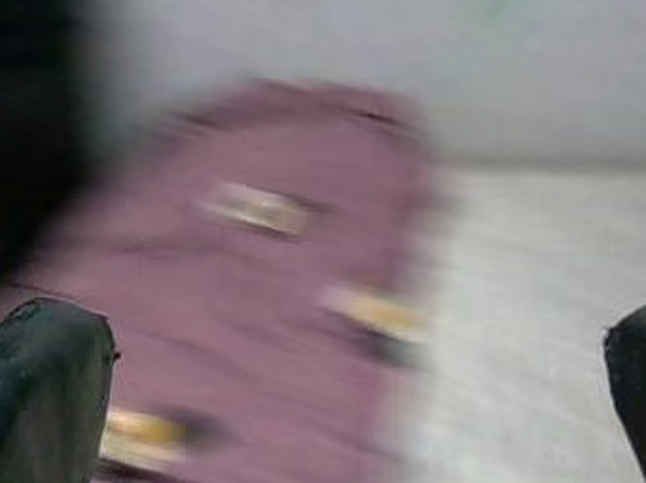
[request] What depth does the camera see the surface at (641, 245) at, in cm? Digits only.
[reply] 98.2
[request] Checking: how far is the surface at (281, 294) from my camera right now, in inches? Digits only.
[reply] 34.1
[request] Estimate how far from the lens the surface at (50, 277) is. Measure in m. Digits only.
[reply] 0.955
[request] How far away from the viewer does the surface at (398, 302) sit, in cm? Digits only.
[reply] 83.1
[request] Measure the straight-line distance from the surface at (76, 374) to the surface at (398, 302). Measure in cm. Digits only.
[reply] 75.3
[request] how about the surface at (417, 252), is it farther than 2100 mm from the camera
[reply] no
